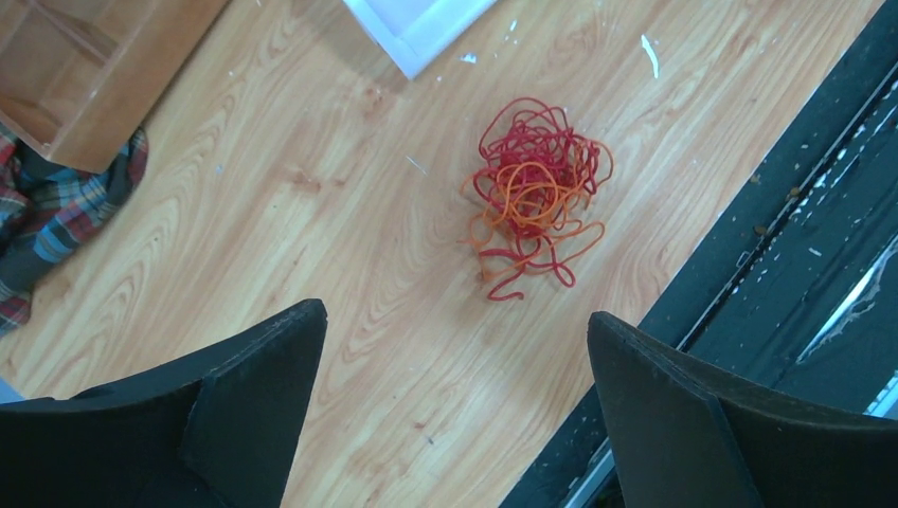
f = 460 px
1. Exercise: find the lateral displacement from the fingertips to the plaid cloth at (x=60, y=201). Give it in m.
left by 0.360 metres
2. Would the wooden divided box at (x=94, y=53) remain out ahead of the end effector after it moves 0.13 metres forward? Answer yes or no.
yes
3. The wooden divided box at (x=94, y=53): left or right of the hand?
left
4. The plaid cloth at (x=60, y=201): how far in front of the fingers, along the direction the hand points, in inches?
8.3 inches
